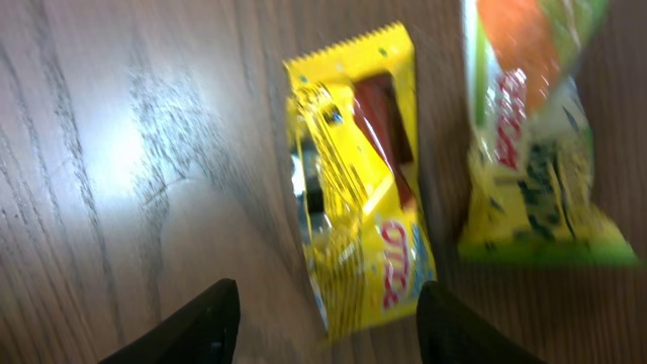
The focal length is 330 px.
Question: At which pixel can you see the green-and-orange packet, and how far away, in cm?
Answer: (531,152), 11.5 cm

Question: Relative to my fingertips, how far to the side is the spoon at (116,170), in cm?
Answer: no spoon visible

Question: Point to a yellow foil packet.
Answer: (354,182)

